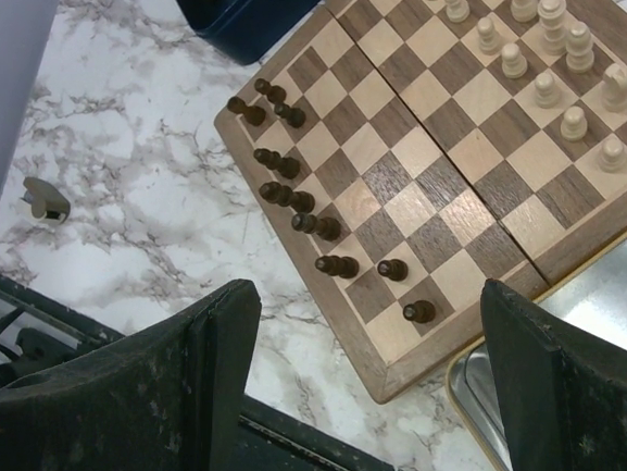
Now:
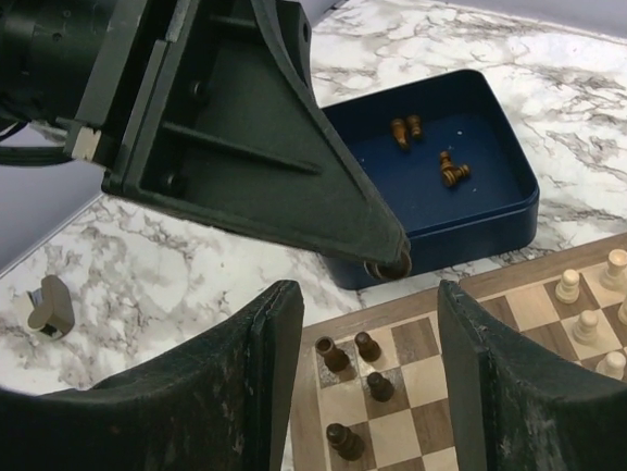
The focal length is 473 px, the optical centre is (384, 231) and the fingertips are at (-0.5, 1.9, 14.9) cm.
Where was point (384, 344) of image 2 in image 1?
[285, 84]
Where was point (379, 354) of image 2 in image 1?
[284, 94]
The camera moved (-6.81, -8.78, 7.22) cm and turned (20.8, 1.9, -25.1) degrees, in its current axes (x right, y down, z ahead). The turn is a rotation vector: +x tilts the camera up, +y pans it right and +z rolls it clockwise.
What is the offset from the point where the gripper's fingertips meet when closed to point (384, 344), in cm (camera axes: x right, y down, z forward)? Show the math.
Same point in image 1: (285, 84)
Lens distortion: small
Without the rotation = (285, 84) rotated by (-20.8, -1.9, 25.1) degrees = (307, 225)
Shift in y = 225 - 344 = -119 px
Pixels from centre = 225 - 231 = -6 px
Depth = (focal length * move down - pixels from centre * move ahead) / shift = (473 * (-8.78) - (-6) * 7.22) / (-119) = (-4152.94 - (-43.32)) / (-119) = -4109.62 / (-119) = 34.5 cm
Right of the camera = (x - centre x) * depth / focal length = (384 - 384) * 34.5 / 473 = 0.0 cm
Down from the camera = (y - centre y) * depth / focal length = (344 - 231) * 34.5 / 473 = 8.2 cm
From the fingertips = (right, down, depth) - fingertips = (0.0, 8.2, 34.5) - (-0.5, 1.9, 14.9) = (0.5, 6.3, 19.6) cm
Between the fingers? no
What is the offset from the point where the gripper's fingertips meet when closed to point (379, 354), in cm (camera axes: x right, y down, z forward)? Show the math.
Same point in image 1: (284, 94)
Lens distortion: small
Without the rotation = (284, 94) rotated by (-20.8, -1.9, 25.1) degrees = (302, 233)
Shift in y = 233 - 354 = -121 px
Pixels from centre = 233 - 231 = 2 px
Depth = (focal length * move down - pixels from centre * move ahead) / shift = (473 * (-8.78) - 2 * 7.22) / (-121) = (-4152.94 - 14.44) / (-121) = -4167.38 / (-121) = 34.4 cm
Right of the camera = (x - centre x) * depth / focal length = (379 - 384) * 34.4 / 473 = -0.4 cm
Down from the camera = (y - centre y) * depth / focal length = (354 - 231) * 34.4 / 473 = 8.9 cm
From the fingertips = (right, down, depth) - fingertips = (-0.4, 8.9, 34.4) - (-0.5, 1.9, 14.9) = (0.1, 7.0, 19.5) cm
Between the fingers? no
